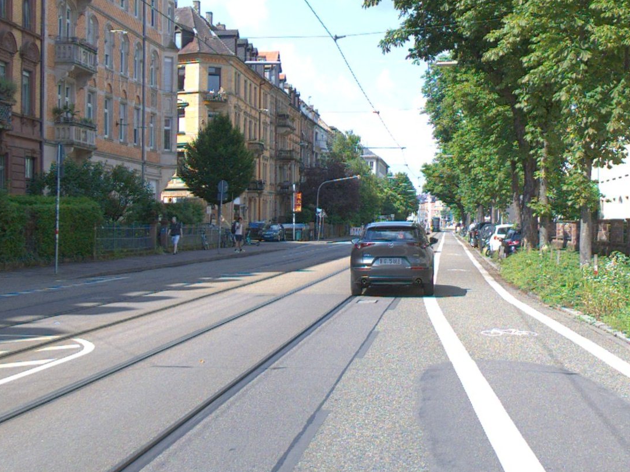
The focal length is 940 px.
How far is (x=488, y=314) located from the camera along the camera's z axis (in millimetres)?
15798

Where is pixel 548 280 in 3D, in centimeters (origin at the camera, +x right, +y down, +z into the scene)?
(503, 92, 2002)

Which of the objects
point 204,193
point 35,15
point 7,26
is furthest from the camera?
point 204,193

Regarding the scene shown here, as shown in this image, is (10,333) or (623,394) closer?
(623,394)

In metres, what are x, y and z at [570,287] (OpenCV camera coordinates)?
(4.94, 0.95, 17.99)

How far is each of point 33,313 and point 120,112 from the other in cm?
4083

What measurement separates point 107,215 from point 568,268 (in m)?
21.2

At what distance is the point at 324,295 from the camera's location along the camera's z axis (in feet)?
66.4

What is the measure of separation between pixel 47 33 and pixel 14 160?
680cm

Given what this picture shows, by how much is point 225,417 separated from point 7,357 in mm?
4710

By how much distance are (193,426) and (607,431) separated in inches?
123

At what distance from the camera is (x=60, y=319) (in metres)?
15.3

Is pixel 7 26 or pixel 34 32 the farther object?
pixel 34 32

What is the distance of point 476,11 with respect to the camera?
27452 millimetres

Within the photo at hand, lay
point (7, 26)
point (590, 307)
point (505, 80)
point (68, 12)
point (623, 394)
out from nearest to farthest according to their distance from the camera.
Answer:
point (623, 394) → point (590, 307) → point (505, 80) → point (7, 26) → point (68, 12)

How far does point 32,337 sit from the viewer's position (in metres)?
12.9

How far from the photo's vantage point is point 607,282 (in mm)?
15078

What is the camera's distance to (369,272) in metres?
19.0

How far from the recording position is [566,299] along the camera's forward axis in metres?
17.5

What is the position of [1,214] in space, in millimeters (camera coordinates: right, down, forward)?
(-9098, -618, 27771)

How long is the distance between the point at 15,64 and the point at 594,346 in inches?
1413

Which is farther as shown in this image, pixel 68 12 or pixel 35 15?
pixel 68 12

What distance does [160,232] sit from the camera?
151ft
